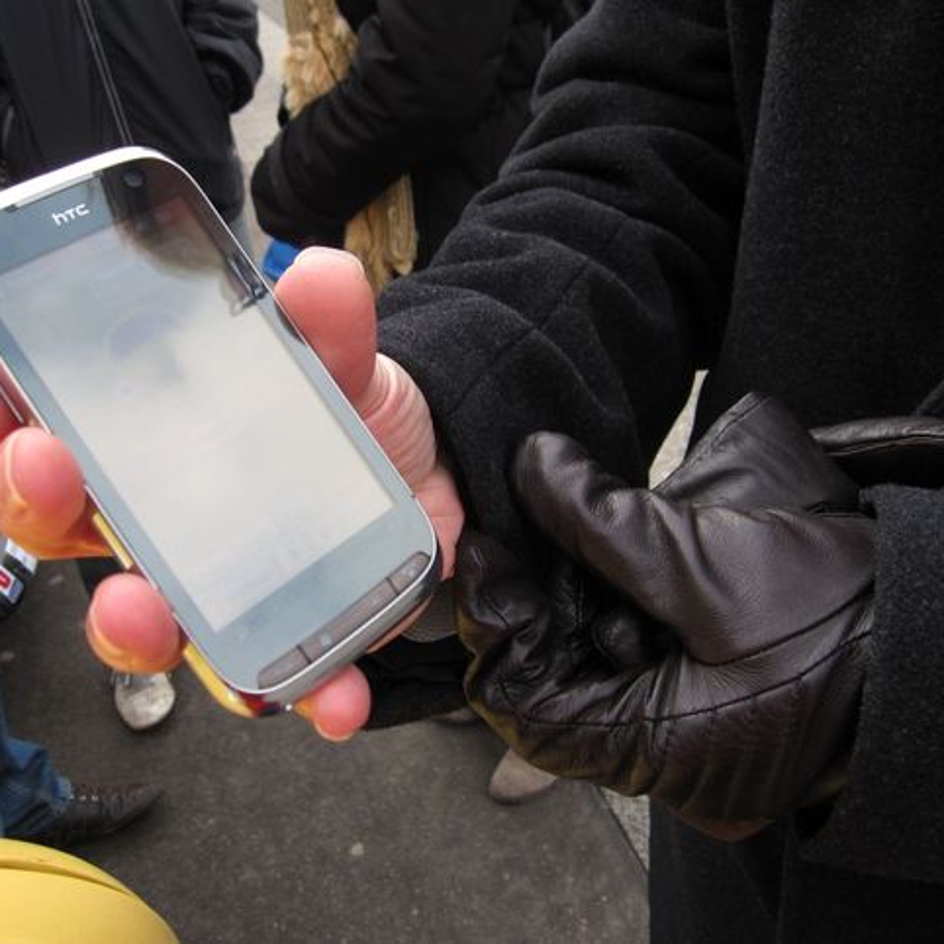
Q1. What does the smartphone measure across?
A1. 50 millimeters

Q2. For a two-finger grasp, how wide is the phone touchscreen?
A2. 46 millimeters

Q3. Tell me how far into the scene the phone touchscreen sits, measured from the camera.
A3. 271 millimeters

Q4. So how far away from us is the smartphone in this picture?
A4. 271 millimeters

